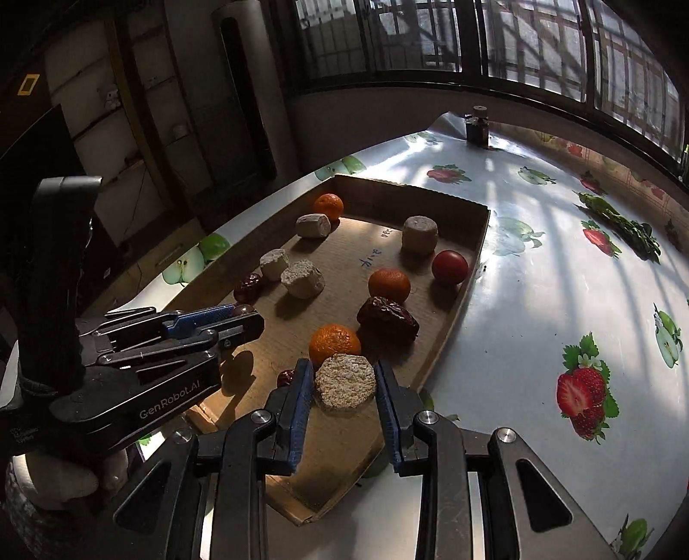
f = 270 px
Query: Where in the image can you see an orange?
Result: 335,340
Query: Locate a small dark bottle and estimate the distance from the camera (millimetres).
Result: 477,127, 442mm
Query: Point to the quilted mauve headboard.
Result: not in frame
